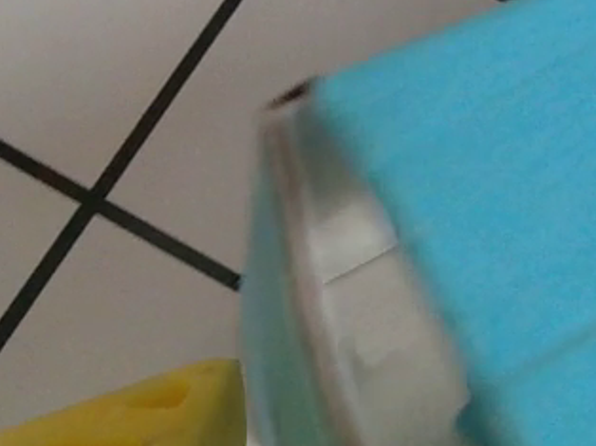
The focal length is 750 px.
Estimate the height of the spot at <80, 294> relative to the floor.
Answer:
Approx. 0.0 cm
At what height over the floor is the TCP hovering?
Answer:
Approx. 6.9 cm
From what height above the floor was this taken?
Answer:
Approx. 16.8 cm
